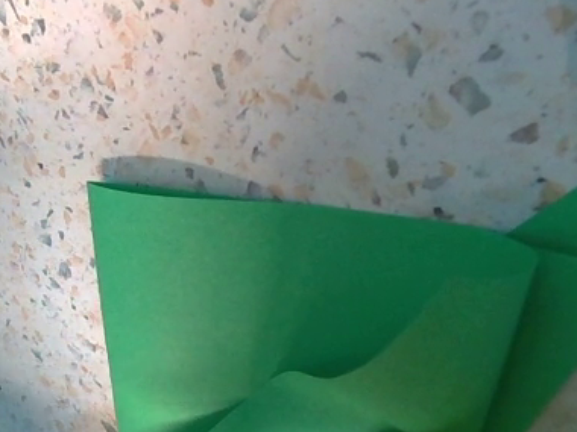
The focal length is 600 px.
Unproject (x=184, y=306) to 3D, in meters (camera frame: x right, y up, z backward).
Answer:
(-0.017, -0.015, -0.098)

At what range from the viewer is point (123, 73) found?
0.10 metres

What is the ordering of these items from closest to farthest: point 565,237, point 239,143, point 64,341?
1. point 565,237
2. point 239,143
3. point 64,341

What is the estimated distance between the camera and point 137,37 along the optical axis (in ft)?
0.30

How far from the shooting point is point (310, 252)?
0.273 feet

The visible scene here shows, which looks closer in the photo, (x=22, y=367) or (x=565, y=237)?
(x=565, y=237)

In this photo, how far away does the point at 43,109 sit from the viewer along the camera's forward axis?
108 mm

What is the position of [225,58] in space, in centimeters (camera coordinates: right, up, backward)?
(-0.9, 2.2, -8.6)

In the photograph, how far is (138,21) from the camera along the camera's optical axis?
0.301 ft

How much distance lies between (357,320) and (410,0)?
0.136ft

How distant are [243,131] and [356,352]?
36mm

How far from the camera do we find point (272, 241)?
0.283 feet

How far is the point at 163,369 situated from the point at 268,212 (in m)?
0.04

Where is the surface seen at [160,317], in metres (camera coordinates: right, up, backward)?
(-0.022, -0.018, -0.102)

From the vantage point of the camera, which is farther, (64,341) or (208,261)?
(64,341)

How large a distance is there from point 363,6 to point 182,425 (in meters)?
0.08

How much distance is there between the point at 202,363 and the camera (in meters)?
0.10

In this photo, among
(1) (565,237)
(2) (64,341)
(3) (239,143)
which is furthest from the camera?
(2) (64,341)

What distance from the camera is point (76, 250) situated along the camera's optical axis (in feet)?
0.37

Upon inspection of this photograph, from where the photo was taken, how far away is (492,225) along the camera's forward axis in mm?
72
